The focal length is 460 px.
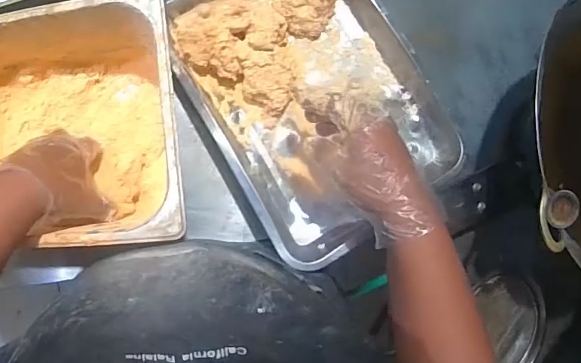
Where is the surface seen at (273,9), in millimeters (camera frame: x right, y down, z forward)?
(-15, -221, 571)

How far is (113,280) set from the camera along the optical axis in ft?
1.203

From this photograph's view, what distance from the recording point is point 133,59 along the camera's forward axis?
565mm

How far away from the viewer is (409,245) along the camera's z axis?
42.2cm

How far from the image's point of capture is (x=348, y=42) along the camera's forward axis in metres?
0.617

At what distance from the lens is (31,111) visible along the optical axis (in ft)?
1.776

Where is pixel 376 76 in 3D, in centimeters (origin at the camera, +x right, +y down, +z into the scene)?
(12.2, -13.7, 62.0)

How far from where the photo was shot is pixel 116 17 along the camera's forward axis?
1.569 feet

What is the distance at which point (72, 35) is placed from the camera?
485 mm

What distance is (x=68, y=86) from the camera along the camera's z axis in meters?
0.542

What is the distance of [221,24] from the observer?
1.826 feet

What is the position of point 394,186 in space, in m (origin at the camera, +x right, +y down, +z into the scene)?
(0.098, 0.007, 0.428)
